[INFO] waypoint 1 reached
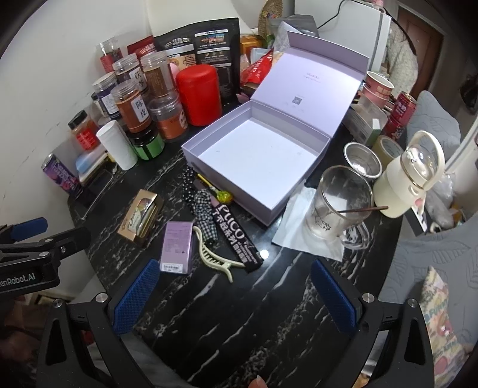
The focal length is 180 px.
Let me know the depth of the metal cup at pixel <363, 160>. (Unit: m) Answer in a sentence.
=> Relative to the camera, the metal cup at pixel <363, 160> sits at a depth of 0.342 meters.
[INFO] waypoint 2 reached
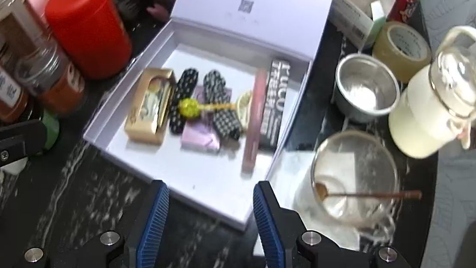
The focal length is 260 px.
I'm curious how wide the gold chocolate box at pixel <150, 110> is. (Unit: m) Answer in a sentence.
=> The width of the gold chocolate box at pixel <150, 110> is 0.052 meters.
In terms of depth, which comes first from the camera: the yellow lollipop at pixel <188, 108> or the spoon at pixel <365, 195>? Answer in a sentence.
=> Of the yellow lollipop at pixel <188, 108> and the spoon at pixel <365, 195>, the lower depth value goes to the spoon.
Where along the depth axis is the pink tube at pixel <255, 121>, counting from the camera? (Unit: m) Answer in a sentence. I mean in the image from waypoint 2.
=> From the lens, the pink tube at pixel <255, 121> is about 0.318 meters away.
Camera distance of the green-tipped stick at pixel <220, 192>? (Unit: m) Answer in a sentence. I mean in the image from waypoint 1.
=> The distance from the camera to the green-tipped stick at pixel <220, 192> is 0.327 meters.
